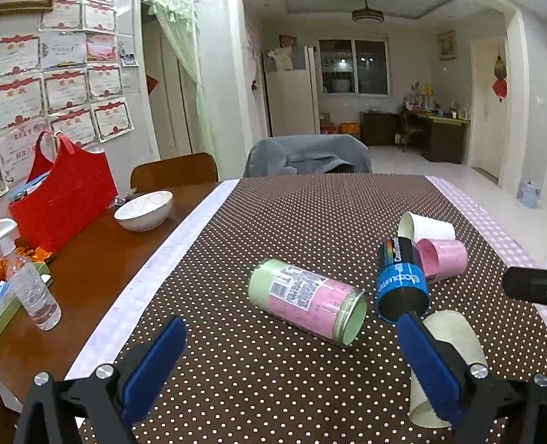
does the camera sit more than 1 foot from the grey-covered chair
Answer yes or no.
yes

Give me the depth of point (357, 76).
14 feet

Which is further into the scene, point (277, 146) or point (267, 38)?
point (267, 38)

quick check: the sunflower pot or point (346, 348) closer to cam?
I can't answer that: there isn't a sunflower pot in the photo.

